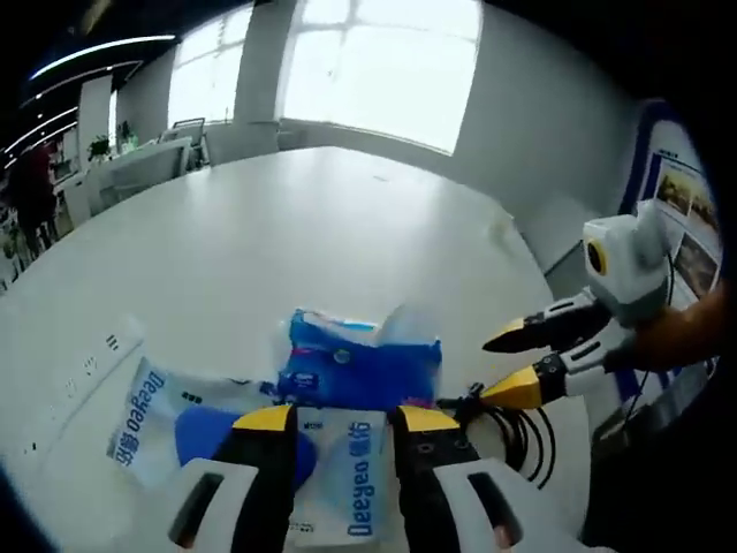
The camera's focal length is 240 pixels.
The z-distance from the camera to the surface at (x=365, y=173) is 0.813 m.
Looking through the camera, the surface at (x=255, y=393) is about 0.181 m away.
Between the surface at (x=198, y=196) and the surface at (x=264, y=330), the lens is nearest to the surface at (x=264, y=330).
